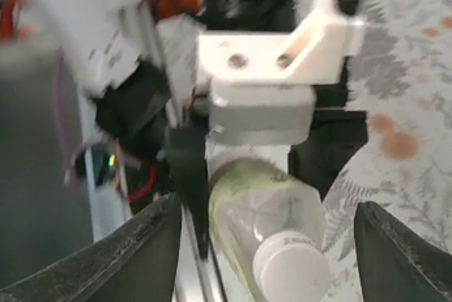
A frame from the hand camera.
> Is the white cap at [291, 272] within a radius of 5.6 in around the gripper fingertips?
yes
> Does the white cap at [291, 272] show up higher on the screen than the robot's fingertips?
no
